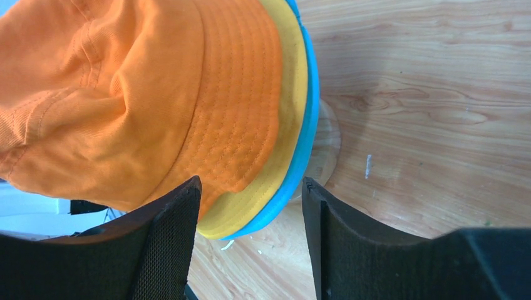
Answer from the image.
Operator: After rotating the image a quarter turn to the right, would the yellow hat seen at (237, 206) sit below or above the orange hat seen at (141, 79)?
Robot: below
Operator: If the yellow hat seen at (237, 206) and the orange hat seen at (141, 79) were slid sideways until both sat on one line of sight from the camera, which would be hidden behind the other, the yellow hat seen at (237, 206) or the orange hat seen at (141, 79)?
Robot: the yellow hat
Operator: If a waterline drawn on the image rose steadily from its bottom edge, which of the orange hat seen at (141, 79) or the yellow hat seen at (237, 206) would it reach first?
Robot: the yellow hat
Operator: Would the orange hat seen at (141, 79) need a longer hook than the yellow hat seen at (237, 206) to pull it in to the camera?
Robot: no
